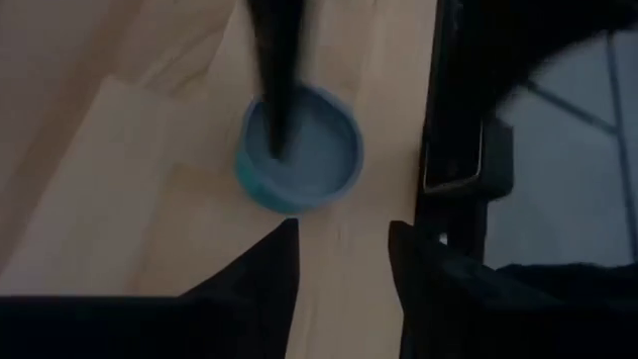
Operator: Am I right that the surface at (191, 174) is closer to the camera than the surface at (260, 297), or not?
(A) Yes
(B) No
Robot: B
Operator: Estimate the camera's range to the surface at (531, 103).
(A) 66.2 in
(B) 144.5 in
Robot: A
Operator: What is the distance between the camera and the surface at (22, 71)?
(A) 2.3 in
(B) 6.2 in
(C) 3.8 in
(D) 10.3 in
Robot: B
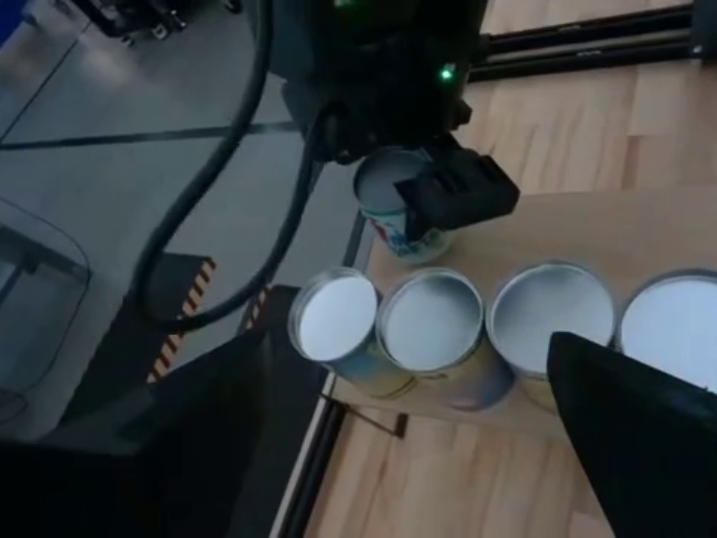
Operator: Am I right that the surface at (197, 156) is closer to the camera than the surface at (109, 341), or not?
(A) No
(B) Yes
Robot: A
Operator: Estimate the camera's range to the surface at (441, 199).
(A) 2.3 in
(B) 10.3 in
(C) 21.8 in
(D) 4.9 in
Robot: B
Operator: What is the distance between the camera and the surface at (657, 268)?
(A) 13.1 in
(B) 26.4 in
Robot: A
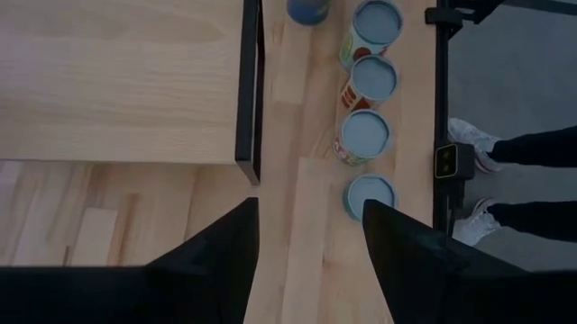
Operator: Am I right that the surface at (461, 83) is closer to the camera than the surface at (310, 294), or not?
(A) Yes
(B) No
Robot: B
Operator: Estimate the camera's range to the surface at (376, 257).
(A) 3.7 in
(B) 7.5 in
Robot: A
Operator: What is the distance between the camera and the surface at (459, 196)?
(A) 15.1 in
(B) 10.3 in
Robot: A
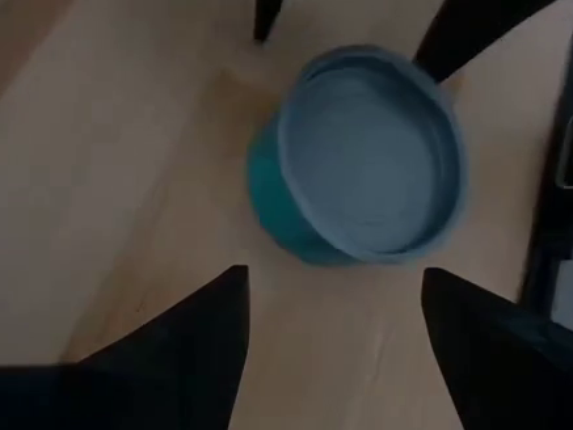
Operator: Am I right that the surface at (137, 3) is closer to the camera than the surface at (572, 298), or not?
(A) Yes
(B) No
Robot: A
Operator: Estimate the camera's range to the surface at (293, 228).
(A) 5.0 in
(B) 51.6 in
(C) 23.6 in
(D) 10.8 in
Robot: A
Operator: What is the distance between the camera and the surface at (500, 195)?
(A) 10.4 in
(B) 21.4 in
(C) 7.3 in
(D) 14.9 in
Robot: C
